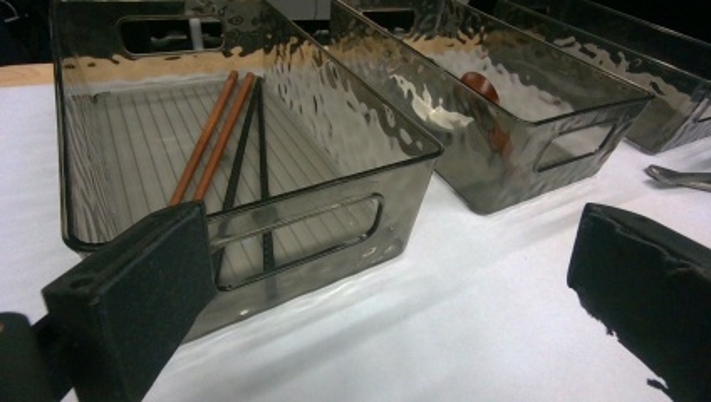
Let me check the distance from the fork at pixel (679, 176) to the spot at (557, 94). Roughly 0.133 meters in a straight line.
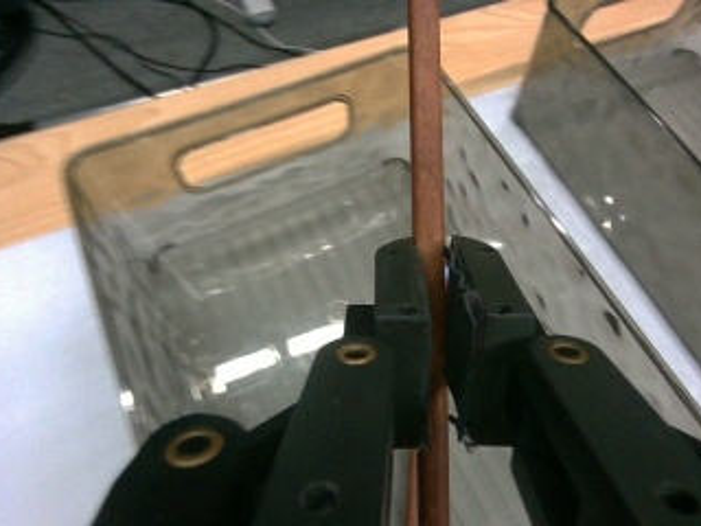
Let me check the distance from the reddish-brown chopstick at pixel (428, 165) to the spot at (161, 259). Roughly 0.185 meters in a straight line.
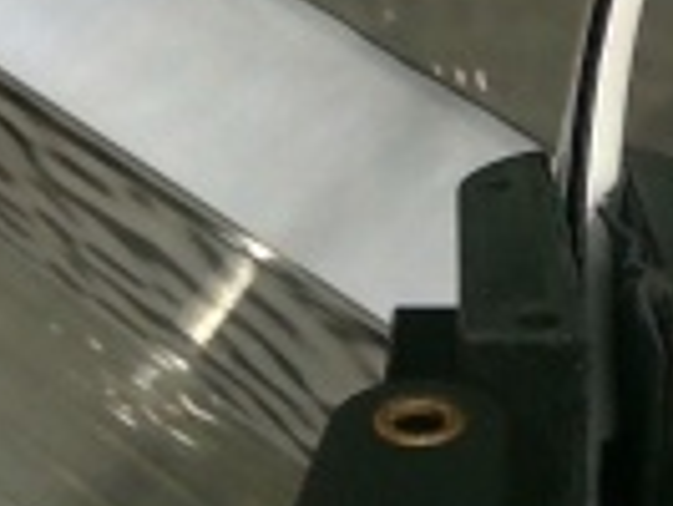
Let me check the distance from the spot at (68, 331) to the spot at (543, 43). Roughly 0.111 meters in a straight line.
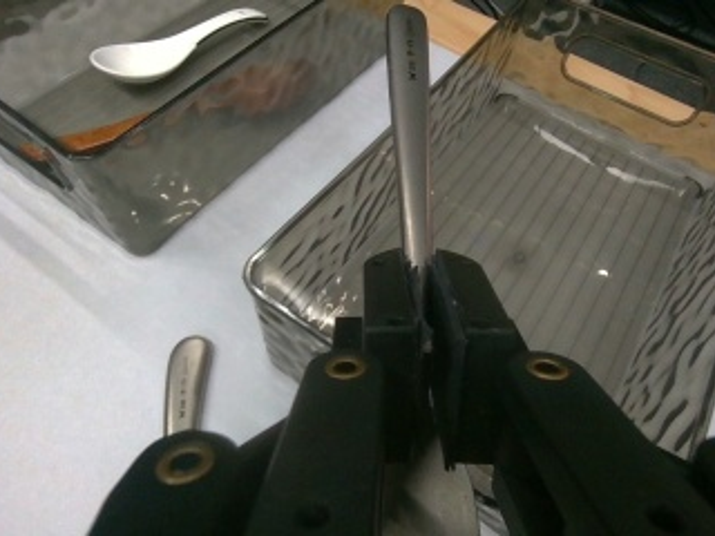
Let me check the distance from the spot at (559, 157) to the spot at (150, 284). Roughly 0.260 meters in a straight line.
